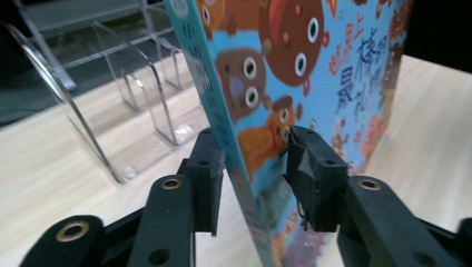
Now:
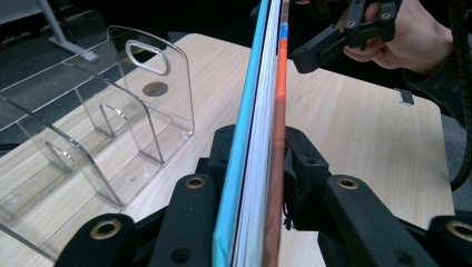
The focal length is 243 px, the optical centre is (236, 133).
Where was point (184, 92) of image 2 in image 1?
hidden
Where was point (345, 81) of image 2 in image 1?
[440, 72]
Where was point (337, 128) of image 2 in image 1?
[423, 116]
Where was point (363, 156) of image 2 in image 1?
[456, 149]
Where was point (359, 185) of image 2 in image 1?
on the gripper
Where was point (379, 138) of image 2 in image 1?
out of view
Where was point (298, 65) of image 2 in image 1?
moved
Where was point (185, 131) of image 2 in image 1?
hidden
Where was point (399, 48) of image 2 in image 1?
out of view
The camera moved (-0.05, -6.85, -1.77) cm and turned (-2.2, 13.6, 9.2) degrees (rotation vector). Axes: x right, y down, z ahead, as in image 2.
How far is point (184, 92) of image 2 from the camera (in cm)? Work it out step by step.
In image 1: hidden, so can't triangulate
Depth by eye: about 36.1 cm
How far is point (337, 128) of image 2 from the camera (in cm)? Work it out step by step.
In image 1: (423, 116)
Lens distortion: small
Without the rotation = (423, 116) rotated by (2.2, -13.6, -9.2) degrees = (340, 88)
Disparity in y = 88 - 128 = -40 px
Pixels from centre = 88 - 133 = -45 px
Depth = (focal length * move down - pixels from centre * move ahead) / disparity = (243 * (-6.85) - (-45) * (-1.77)) / (-40) = (-1664.55 - 79.65) / (-40) = -1744.2 / (-40) = 43.6 cm
